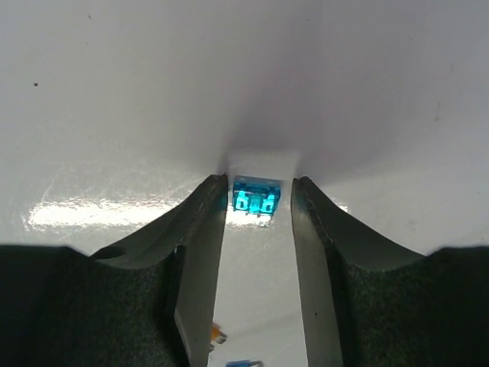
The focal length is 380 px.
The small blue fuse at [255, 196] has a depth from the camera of 6 in.
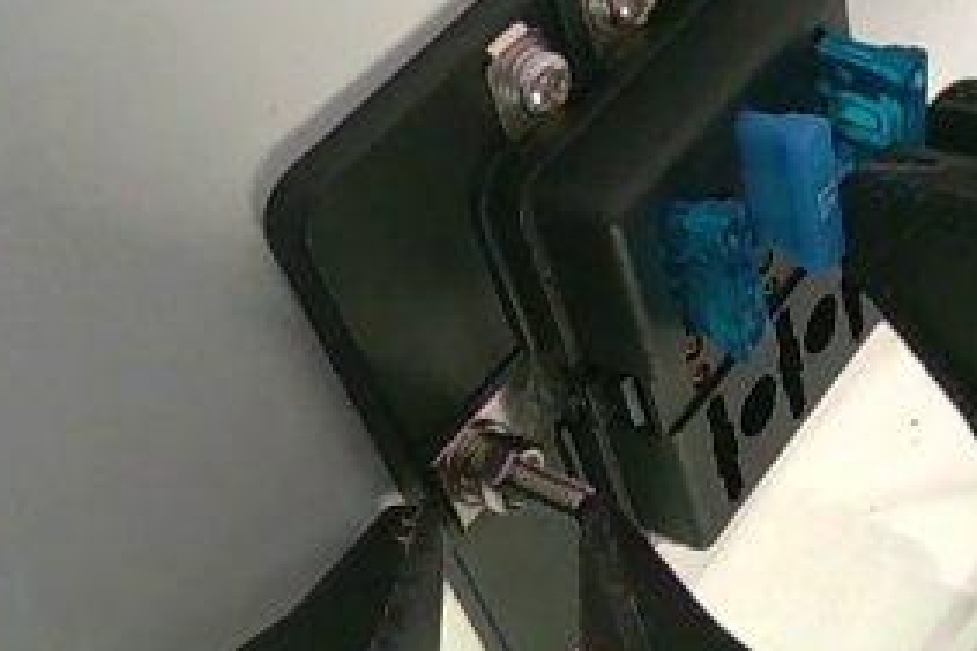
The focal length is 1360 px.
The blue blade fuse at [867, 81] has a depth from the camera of 6 in.
